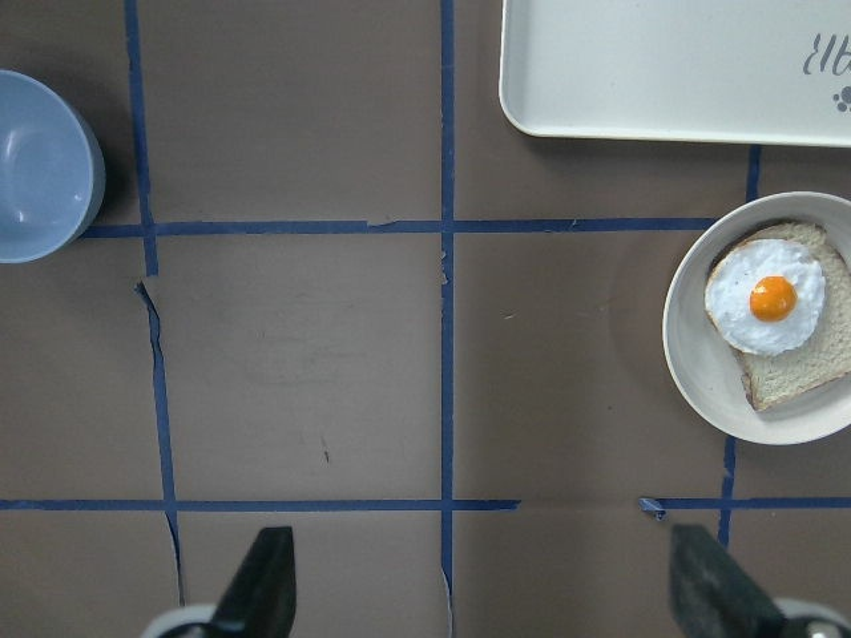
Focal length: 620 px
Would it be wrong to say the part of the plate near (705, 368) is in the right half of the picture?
no

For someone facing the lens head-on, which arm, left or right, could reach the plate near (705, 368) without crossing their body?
left

